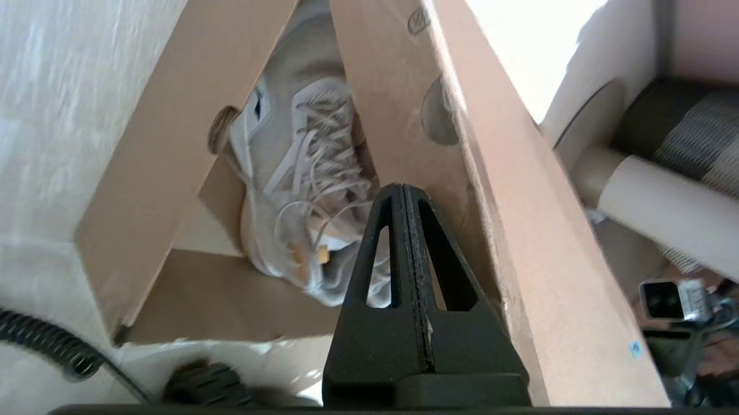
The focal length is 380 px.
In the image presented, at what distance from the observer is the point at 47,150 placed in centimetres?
26.6

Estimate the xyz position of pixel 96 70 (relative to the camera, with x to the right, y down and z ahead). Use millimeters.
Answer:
(-191, -99, 259)

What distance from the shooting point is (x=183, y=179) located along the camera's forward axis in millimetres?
218

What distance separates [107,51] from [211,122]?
118mm

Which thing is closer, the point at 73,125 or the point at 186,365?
the point at 73,125

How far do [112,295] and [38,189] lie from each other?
10.8 cm

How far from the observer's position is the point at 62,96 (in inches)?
10.09

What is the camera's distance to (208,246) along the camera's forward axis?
14.01 inches

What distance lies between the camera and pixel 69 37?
0.24 m

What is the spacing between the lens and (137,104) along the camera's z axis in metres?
0.28

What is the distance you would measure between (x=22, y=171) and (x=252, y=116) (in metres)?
0.16

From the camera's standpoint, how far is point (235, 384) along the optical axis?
42.0 cm

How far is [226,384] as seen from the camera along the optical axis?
41.2 cm

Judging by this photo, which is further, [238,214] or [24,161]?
[238,214]

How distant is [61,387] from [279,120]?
1.095ft

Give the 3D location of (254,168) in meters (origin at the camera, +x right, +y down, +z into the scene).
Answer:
(-0.100, -0.038, 0.322)

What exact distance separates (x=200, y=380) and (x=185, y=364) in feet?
0.10

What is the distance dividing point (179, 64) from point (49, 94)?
0.295 feet

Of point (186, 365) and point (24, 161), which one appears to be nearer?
point (24, 161)

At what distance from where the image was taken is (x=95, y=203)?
11.37 inches

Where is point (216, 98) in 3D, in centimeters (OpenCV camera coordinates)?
(-9.0, -6.6, 21.7)
